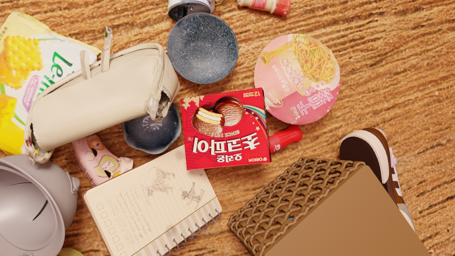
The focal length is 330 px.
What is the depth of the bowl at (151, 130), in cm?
62.3
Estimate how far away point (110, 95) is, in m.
0.438
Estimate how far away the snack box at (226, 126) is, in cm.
60.2
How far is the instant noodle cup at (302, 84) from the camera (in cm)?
66.8
